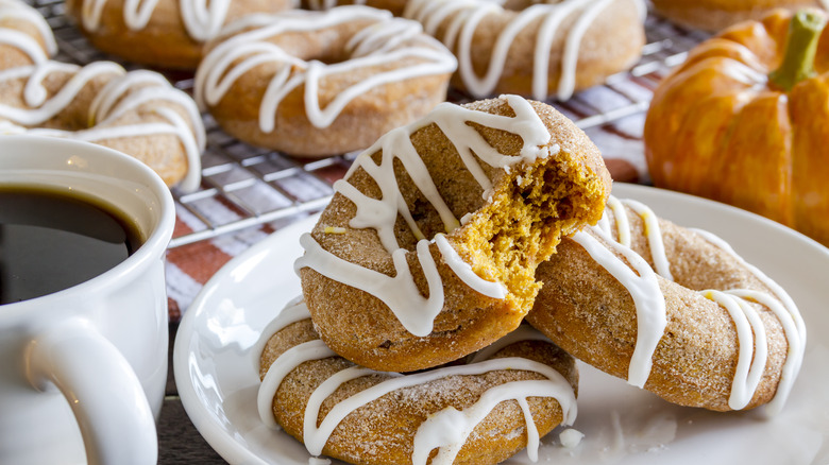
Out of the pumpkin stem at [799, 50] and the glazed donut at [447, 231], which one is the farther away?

Of the pumpkin stem at [799, 50] and the glazed donut at [447, 231], the more remote from the camera is the pumpkin stem.

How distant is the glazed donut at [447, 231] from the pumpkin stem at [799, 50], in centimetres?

The vector from the pumpkin stem at [799, 50] to the glazed donut at [447, 231] has a length of 16.4 centimetres.

